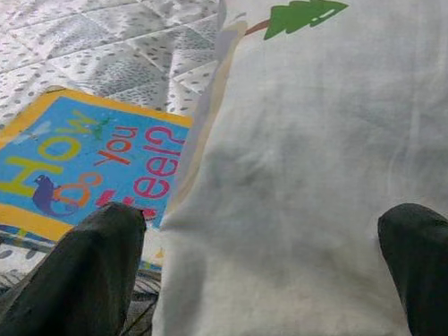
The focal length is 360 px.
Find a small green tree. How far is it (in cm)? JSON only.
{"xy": [290, 18], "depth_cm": 20.6}
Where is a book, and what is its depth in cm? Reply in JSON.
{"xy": [79, 151], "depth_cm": 30.7}
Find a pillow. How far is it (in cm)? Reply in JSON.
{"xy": [369, 98], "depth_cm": 17.2}
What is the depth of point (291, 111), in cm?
18.2
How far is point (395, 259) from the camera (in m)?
0.095
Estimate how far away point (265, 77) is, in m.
0.192
